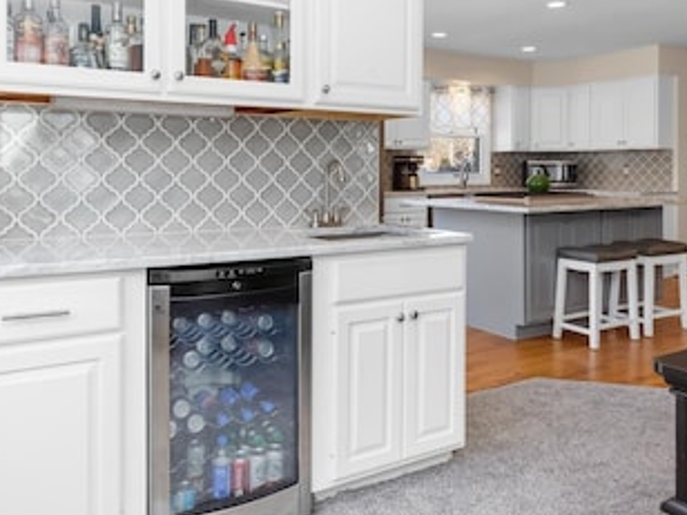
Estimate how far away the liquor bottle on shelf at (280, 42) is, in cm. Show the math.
Opposite edges: (280, 10), (280, 83)
Actual size ≈ 27.6 cm
Size in the image = 83 − 10 = 73 px
Focal length ≈ 680 px
Depth = focal length × actual size ÷ size in the image = 680 × 27.6 ÷ 73 = 257.1 cm
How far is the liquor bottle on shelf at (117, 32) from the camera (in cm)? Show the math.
Opposite edges: (117, 1), (117, 70)
Actual size ≈ 22.8 cm
Size in the image = 70 − 1 = 69 px
Depth = focal length × actual size ÷ size in the image = 680 × 22.8 ÷ 69 = 224.7 cm
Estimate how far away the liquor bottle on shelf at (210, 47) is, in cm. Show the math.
Opposite edges: (209, 19), (215, 77)
Actual size ≈ 20.6 cm
Size in the image = √((215 − 209)² + (77 − 19)²) = 58 px
Depth = focal length × actual size ÷ size in the image = 680 × 20.6 ÷ 58 = 241.5 cm
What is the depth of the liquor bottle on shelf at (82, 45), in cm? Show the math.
Opposite edges: (84, 22), (84, 68)
Actual size ≈ 14.9 cm
Size in the image = 68 − 22 = 46 px
Depth = focal length × actual size ÷ size in the image = 680 × 14.9 ÷ 46 = 220.3 cm
